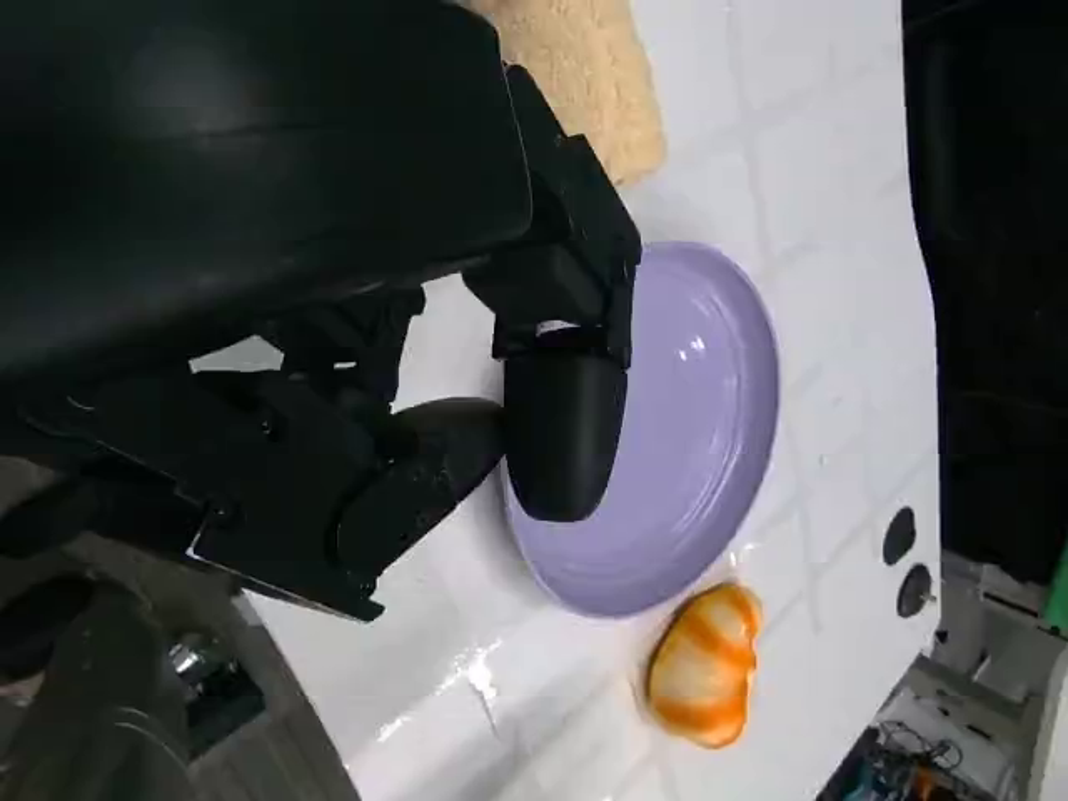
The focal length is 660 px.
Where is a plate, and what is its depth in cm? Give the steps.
Pixel: (703, 399)
Endpoints: (563, 603), (753, 285)
Apparent size = √((753 − 563)² + (603 − 285)²) = 370 px
Physical size ≈ 19.4 cm
Depth = focal length × physical size ÷ apparent size = 660 × 19.4 ÷ 370 = 34.6 cm
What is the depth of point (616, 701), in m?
0.392
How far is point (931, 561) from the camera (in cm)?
66.1
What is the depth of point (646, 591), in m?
0.360
